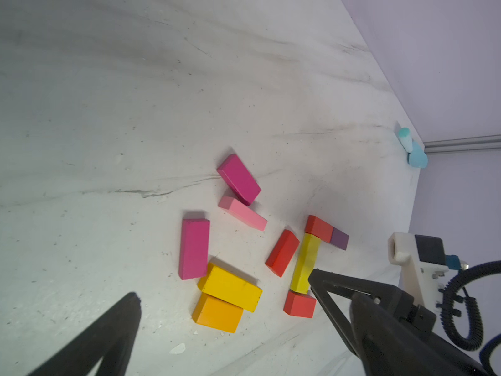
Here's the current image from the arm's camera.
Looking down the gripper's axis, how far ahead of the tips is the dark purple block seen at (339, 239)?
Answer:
Approx. 253 mm.
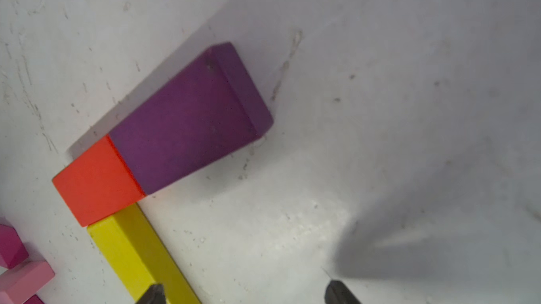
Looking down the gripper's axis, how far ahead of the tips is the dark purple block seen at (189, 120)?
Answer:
Approx. 18 mm.
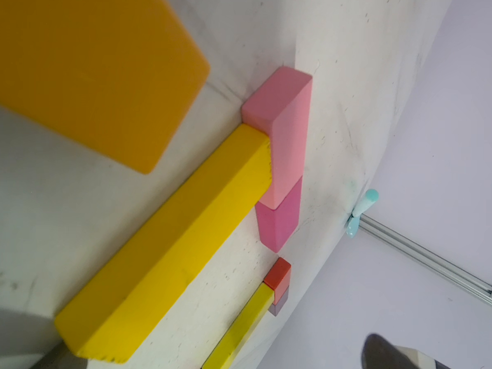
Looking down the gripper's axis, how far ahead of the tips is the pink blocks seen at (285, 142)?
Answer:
Approx. 52 mm.
